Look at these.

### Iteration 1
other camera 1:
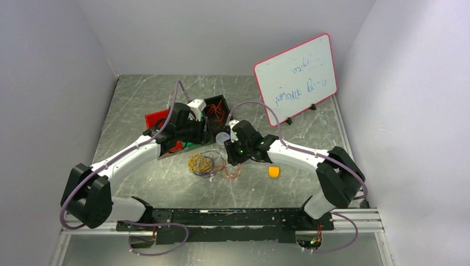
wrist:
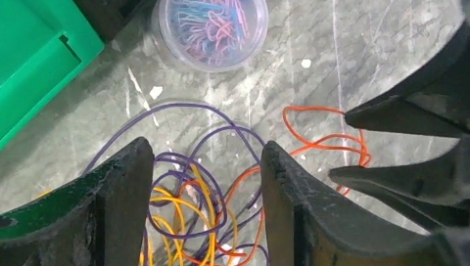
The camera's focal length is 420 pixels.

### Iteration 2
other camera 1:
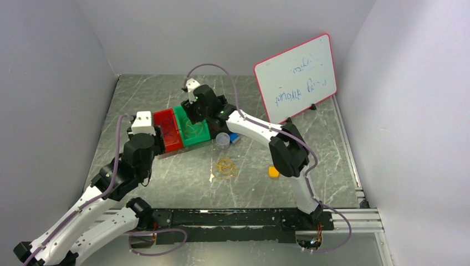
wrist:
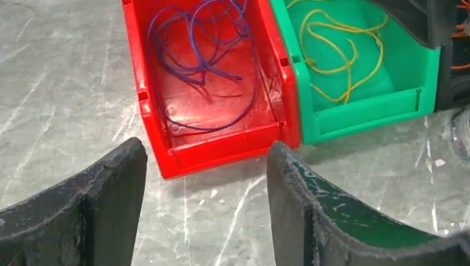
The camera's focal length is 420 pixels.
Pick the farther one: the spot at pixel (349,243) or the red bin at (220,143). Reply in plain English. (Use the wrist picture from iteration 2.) Depth comparison of the spot at pixel (349,243) and the red bin at (220,143): the farther is the red bin at (220,143).
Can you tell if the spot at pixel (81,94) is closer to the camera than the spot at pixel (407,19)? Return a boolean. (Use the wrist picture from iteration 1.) True
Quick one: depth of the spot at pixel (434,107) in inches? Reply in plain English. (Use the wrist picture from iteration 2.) Seen from the camera, the spot at pixel (434,107) lies at a depth of 14.6 in.
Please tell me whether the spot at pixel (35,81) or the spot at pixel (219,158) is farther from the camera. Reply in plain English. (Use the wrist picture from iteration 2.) From the camera's viewpoint, the farther of the spot at pixel (35,81) and the spot at pixel (219,158) is the spot at pixel (35,81).
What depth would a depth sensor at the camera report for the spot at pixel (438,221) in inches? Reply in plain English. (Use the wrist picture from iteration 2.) Looking through the camera, the spot at pixel (438,221) is about 14.8 in away.
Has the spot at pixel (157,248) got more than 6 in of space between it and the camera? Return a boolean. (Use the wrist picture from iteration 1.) True
